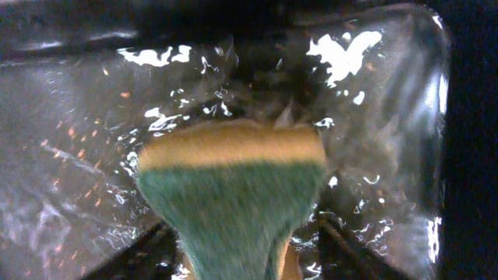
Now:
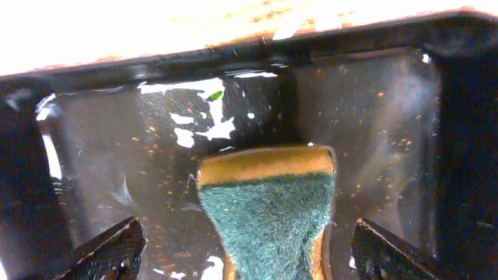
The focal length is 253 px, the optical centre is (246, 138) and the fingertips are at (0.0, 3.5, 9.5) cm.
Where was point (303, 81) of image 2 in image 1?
[280, 51]
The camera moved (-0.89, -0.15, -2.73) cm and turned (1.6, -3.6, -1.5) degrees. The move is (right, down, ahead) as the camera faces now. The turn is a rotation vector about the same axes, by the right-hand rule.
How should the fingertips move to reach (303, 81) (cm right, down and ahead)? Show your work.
In image 1: (280, 51)
Lens distortion: small
Corrected for the turn = (280, 51) rotated by (-1.6, 3.6, 1.5) degrees = (298, 59)
Shift in y = 59 - 81 = -22 px
Pixels from centre = 59 - 138 = -79 px
Depth = (focal length · move down - pixels from centre · move ahead) / shift = (253 · (-0.15) - (-79) · (-2.73)) / (-22) = (-37.95 - 215.67) / (-22) = -253.62 / (-22) = 11.5 cm
Right of the camera = (x - centre x) · depth / focal length = (303 - 246) · 11.5 / 253 = 2.6 cm
Down from the camera = (y - centre y) · depth / focal length = (81 - 138) · 11.5 / 253 = -2.6 cm
From the fingertips = (right, down, depth) - fingertips = (2.6, -2.6, 11.5) - (0.0, 3.5, 9.5) = (2.6, -6.1, 2.0) cm
Between the fingers? no
